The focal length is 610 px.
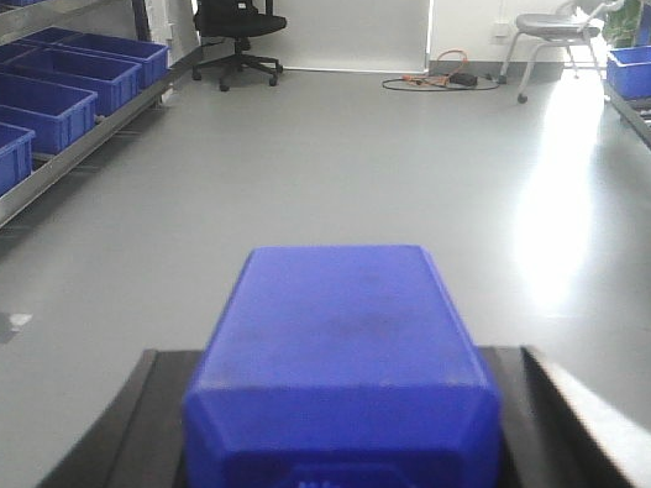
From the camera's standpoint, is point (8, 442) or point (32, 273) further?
point (32, 273)

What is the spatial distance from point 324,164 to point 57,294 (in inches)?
50.11

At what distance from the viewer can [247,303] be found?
100mm

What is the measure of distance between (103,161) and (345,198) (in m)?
1.186

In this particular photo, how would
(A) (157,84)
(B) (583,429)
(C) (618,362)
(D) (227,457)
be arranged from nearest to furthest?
1. (D) (227,457)
2. (B) (583,429)
3. (C) (618,362)
4. (A) (157,84)

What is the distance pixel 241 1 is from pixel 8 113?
198.6 centimetres

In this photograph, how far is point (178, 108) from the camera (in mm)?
3545

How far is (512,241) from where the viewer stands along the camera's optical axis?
210.4cm

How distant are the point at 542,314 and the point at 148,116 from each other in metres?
2.483

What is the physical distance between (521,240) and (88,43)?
96.26 inches

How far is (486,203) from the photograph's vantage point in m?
2.372

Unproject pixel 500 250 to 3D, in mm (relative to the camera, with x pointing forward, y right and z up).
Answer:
(2057, 586, -21)

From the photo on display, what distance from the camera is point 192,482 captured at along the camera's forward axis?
86 millimetres

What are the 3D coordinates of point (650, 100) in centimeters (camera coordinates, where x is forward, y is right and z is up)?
(284.4, 151.1, 66.8)

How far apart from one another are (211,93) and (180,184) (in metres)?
1.416

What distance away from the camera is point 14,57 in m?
2.753

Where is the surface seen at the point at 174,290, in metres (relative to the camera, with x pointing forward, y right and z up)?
(1.887, -0.456, -0.142)

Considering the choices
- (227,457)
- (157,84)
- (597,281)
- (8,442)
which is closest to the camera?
(227,457)

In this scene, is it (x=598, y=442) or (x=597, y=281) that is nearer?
(x=598, y=442)

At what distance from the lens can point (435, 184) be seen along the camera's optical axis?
8.311ft

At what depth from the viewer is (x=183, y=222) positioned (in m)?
2.281

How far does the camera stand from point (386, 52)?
4198mm

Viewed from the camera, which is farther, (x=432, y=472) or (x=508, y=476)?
(x=508, y=476)
